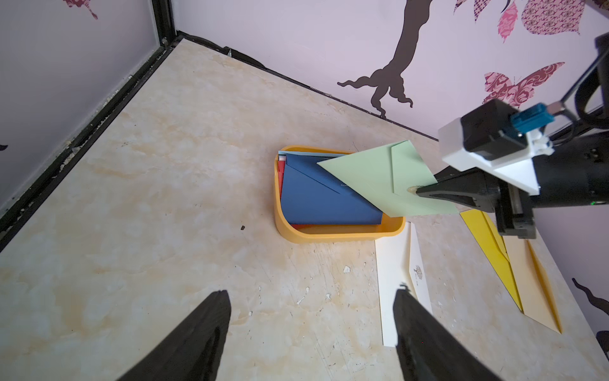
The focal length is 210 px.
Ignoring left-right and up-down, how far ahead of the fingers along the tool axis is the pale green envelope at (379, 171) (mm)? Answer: 202 millimetres
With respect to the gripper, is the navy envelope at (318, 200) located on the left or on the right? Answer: right
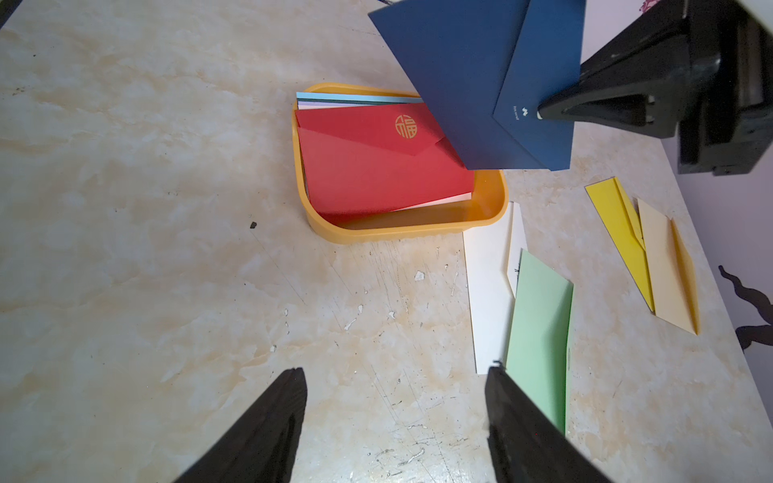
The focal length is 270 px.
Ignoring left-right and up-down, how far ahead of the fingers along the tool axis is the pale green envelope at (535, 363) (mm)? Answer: 171 millimetres
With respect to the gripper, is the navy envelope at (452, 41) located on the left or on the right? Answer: right
